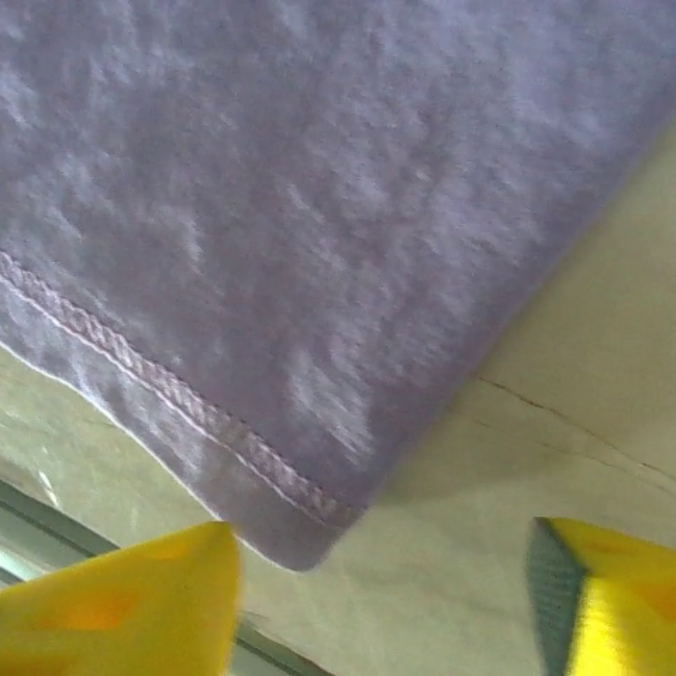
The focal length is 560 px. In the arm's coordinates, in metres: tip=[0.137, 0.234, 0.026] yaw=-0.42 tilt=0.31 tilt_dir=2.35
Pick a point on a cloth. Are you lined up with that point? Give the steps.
Cloth: at (261, 221)
Spot straight below the gripper: (406, 494)
Gap right in the picture ≈ -0.025 m
Gap up in the picture ≈ 0.052 m
Picture right, in the arm's axes = (cos(yaw), sin(yaw)) = (cos(-0.42), sin(-0.42)) = (0.913, -0.408)
Picture up, in the arm's axes = (-sin(yaw), cos(yaw)) = (0.408, 0.913)
Move = gap right × picture right + gap up × picture up = -0.025 × (0.913, -0.408) + 0.052 × (0.408, 0.913) = (-0.002, 0.058) m
Target = tip + move = (0.137, 0.234) + (-0.002, 0.058) = (0.135, 0.292) m
Length of the move = √((-0.002)² + 0.058²) = 0.058 m
Lined up (within 0.02 m)? 0.058 ≥ 0.02, so no
